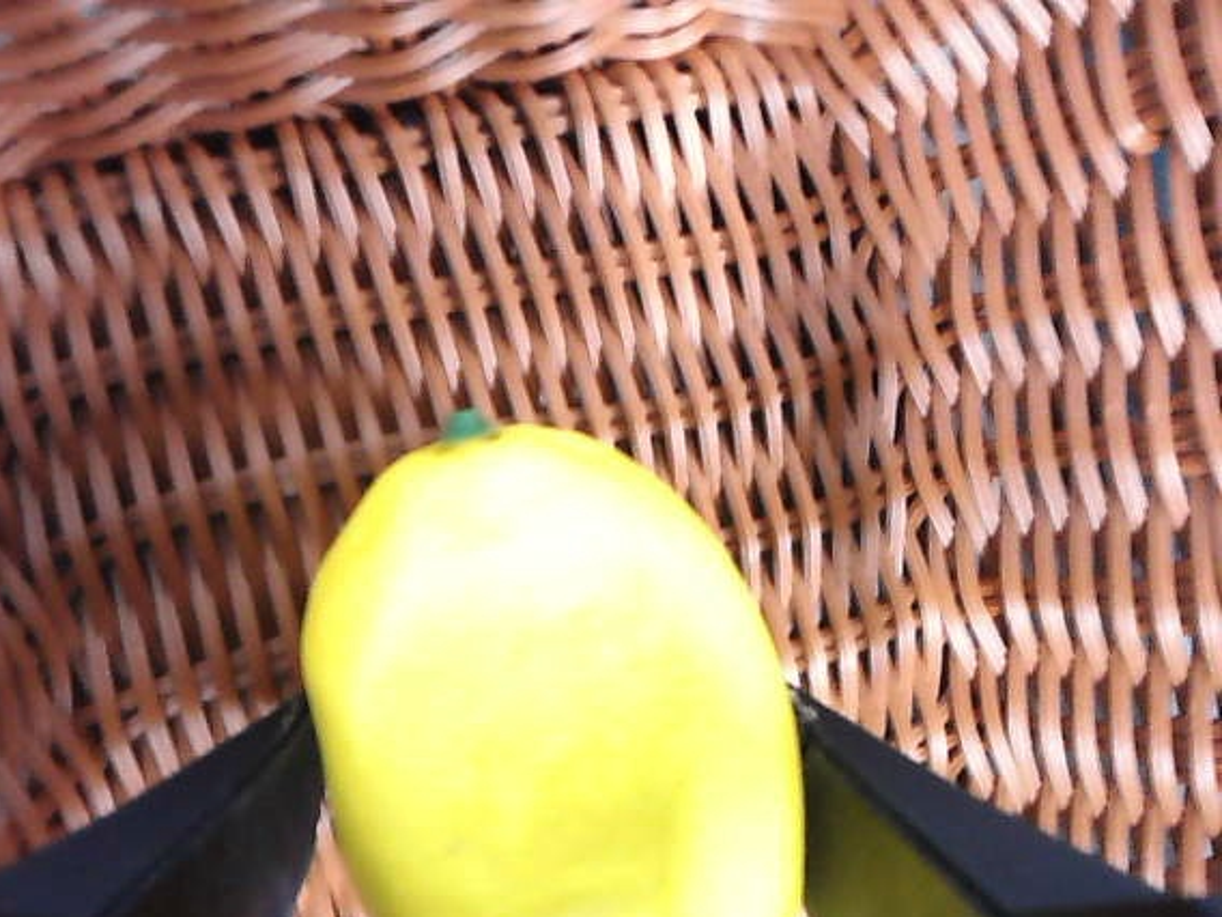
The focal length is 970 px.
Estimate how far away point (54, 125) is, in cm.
12.9
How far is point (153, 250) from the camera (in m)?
0.140
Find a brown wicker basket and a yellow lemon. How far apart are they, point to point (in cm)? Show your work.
Brown wicker basket: at (812, 326), depth ≈ 15.7 cm
Yellow lemon: at (553, 752), depth ≈ 10.1 cm
Offset across the image ≈ 6.9 cm
Depth offset = 15.7 - 10.1 = 5.6 cm
Distance = √(offset across the image² + depth offset²) = √(6.9² + 5.6²) = 8.9 cm
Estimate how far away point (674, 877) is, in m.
0.100
